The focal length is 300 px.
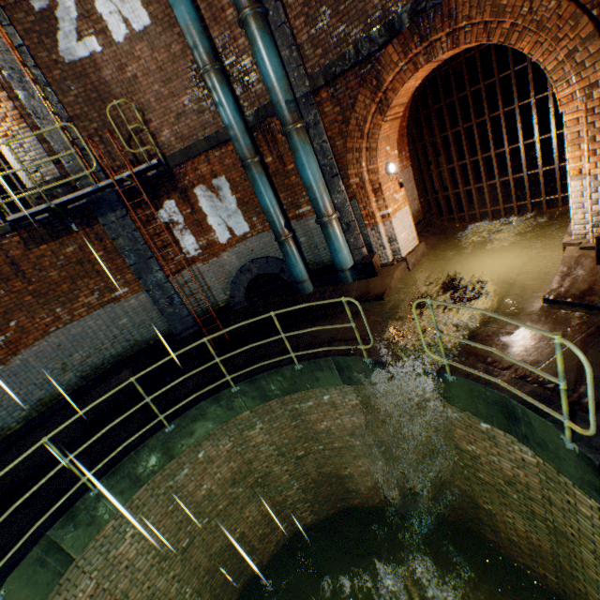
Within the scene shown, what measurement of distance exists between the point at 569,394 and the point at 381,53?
641 centimetres

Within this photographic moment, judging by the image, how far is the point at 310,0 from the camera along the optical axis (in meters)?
5.89

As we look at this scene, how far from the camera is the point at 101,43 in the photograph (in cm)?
686

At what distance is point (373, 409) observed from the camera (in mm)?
6371

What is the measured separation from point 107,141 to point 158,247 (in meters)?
2.76

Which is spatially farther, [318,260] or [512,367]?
[318,260]

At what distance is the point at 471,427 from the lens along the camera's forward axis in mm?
4895

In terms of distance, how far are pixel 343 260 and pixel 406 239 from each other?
5.64 ft

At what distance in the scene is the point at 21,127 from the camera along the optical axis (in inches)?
265

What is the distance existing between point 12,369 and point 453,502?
10.4m

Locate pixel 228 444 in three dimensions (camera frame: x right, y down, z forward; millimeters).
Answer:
(-1650, 3333, 6902)

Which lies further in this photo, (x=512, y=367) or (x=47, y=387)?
(x=47, y=387)

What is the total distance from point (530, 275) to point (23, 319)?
11.0m

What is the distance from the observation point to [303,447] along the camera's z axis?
736cm

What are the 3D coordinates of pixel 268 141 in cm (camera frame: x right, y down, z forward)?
(-78, -396, 747)

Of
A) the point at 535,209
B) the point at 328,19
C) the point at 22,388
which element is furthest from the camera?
the point at 535,209

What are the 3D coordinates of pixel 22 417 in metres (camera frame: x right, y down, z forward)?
(-6.51, 2.77, 7.05)

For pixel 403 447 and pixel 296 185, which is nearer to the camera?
pixel 403 447

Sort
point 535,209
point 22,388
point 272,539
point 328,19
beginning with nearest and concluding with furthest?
point 328,19 < point 22,388 < point 272,539 < point 535,209

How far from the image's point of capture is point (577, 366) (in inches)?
139

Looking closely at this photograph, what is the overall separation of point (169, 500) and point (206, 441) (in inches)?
52.8

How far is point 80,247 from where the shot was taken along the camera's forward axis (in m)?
7.64

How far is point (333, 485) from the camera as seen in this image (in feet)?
26.0
